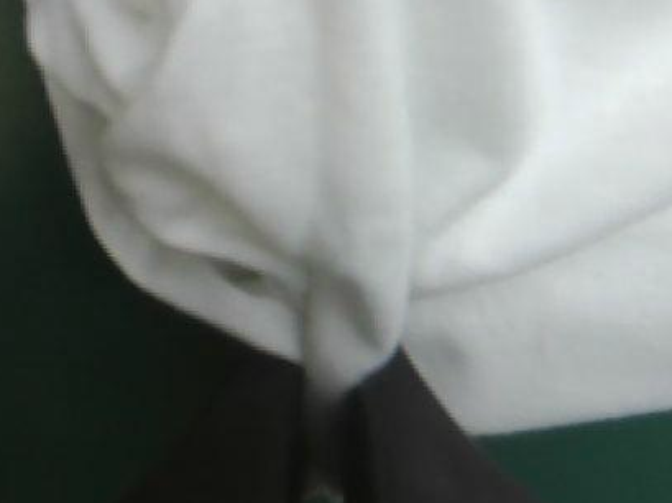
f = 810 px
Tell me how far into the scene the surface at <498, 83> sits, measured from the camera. 3.7 in.
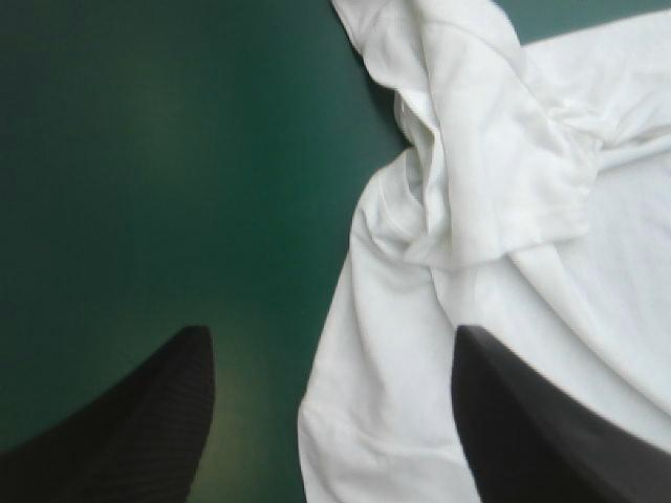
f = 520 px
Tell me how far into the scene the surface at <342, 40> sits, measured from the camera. 14.9 in.
